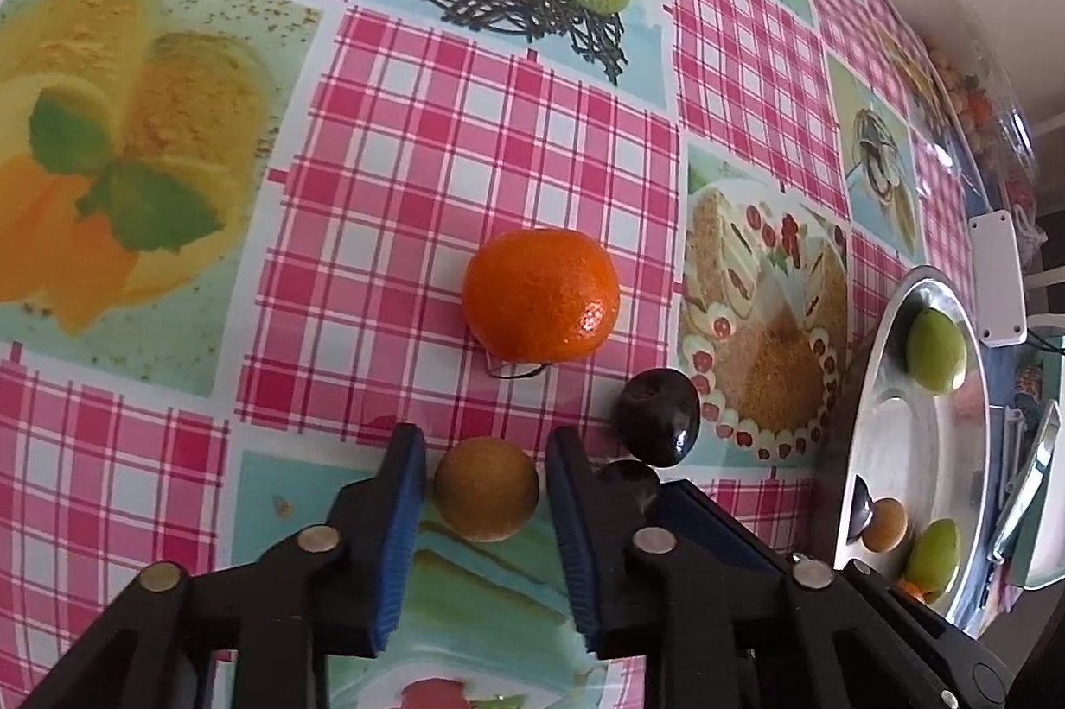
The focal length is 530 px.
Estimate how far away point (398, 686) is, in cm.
11.2
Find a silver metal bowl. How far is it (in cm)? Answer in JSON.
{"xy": [915, 446], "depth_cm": 22.5}
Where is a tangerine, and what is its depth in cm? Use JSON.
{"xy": [540, 294], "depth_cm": 11.2}
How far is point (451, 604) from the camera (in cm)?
12.2
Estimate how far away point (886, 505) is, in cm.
18.2
